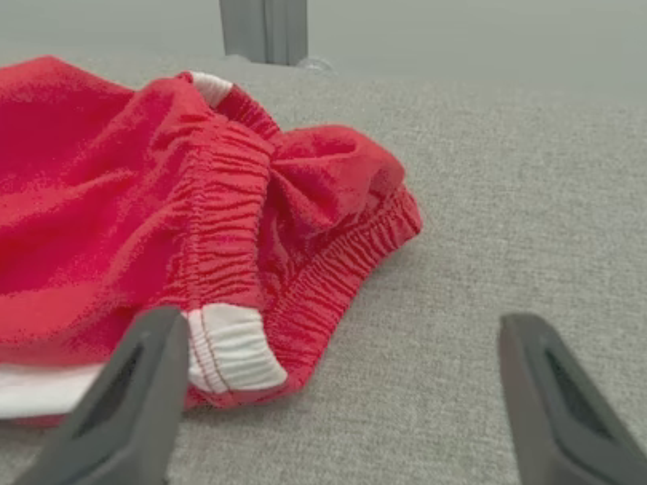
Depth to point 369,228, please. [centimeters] Roughly 22.5 centimeters
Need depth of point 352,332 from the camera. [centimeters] Roughly 22.0 centimeters
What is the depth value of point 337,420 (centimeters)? Roughly 19.6 centimeters
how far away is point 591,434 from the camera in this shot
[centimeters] Roughly 8.2 centimeters
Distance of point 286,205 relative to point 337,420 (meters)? Roughly 0.056 meters
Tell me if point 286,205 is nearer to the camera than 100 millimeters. Nope
